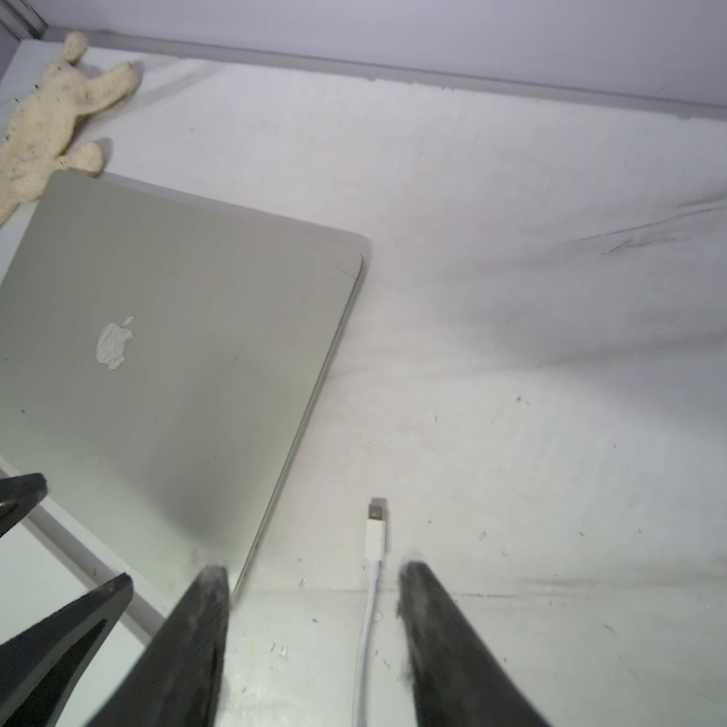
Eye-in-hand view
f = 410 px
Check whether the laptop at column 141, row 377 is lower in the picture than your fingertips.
No.
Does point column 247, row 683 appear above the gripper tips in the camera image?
No.
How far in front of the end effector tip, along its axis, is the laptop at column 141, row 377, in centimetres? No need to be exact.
Looking down the gripper's axis, the fingertips are behind the laptop at column 141, row 377 by 18cm.
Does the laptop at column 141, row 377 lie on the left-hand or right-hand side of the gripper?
To center on the laptop at column 141, row 377, the arm must translate left.
